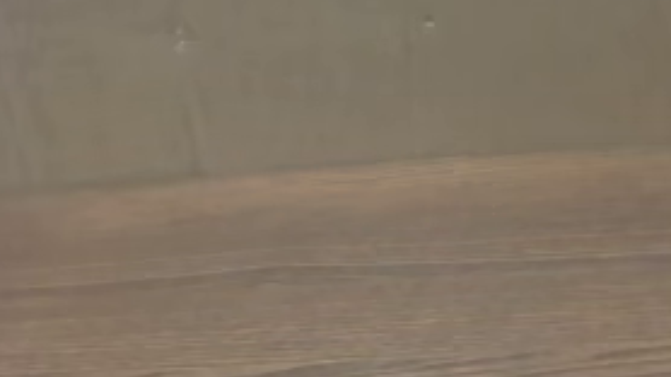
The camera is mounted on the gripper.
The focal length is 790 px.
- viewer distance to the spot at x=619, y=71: 594 mm
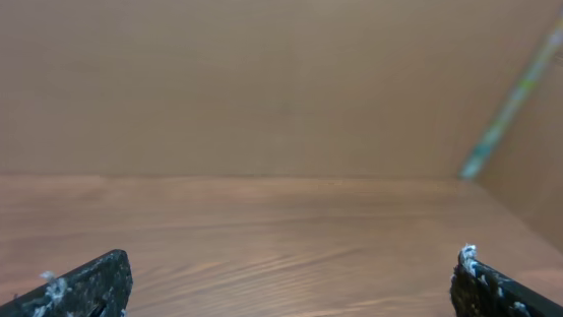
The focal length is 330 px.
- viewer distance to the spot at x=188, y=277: 547 mm
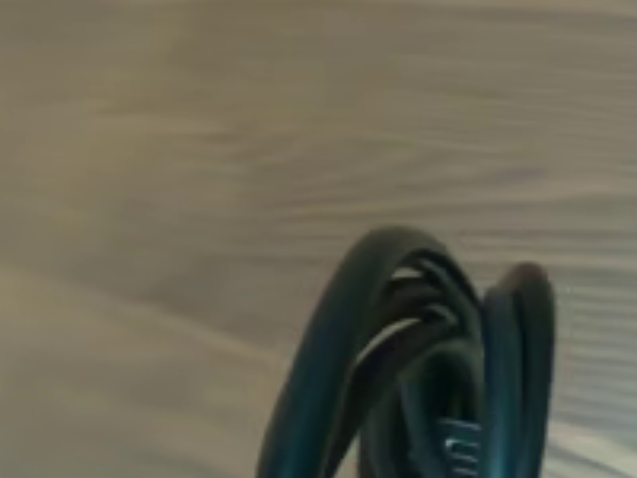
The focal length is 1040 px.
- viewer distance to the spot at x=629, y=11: 534 mm
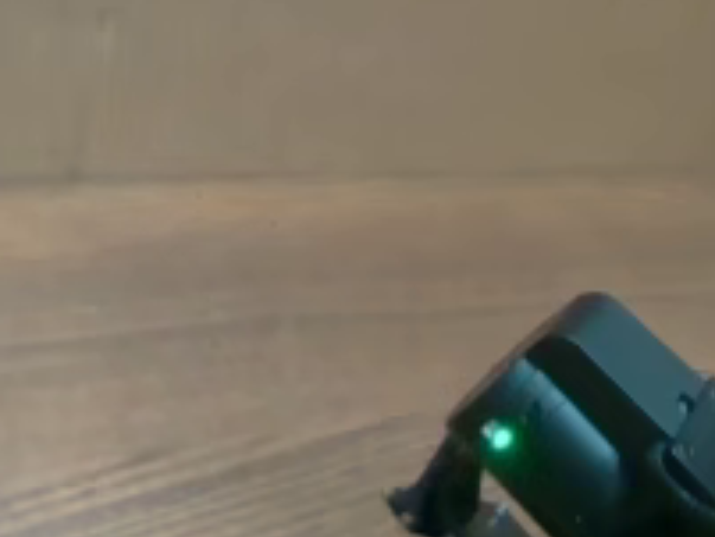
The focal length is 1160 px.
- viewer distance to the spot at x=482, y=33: 908 mm
